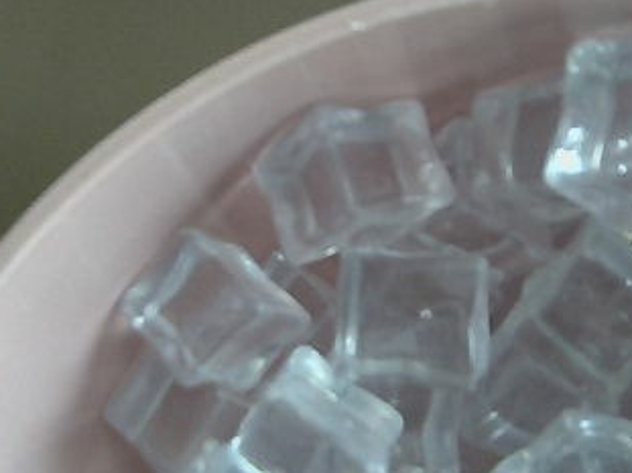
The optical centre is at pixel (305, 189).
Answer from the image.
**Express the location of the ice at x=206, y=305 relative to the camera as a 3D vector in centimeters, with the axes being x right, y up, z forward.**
(-1.8, -2.1, 16.7)

